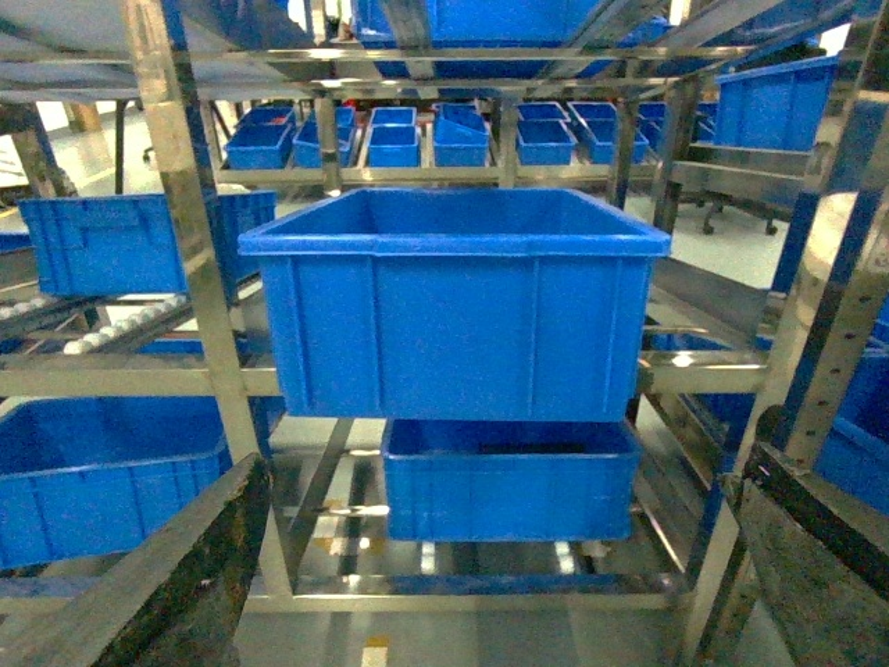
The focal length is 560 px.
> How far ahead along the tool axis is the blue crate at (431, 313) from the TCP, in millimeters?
345
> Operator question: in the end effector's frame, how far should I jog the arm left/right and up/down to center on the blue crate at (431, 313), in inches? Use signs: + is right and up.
-1.2, -5.7
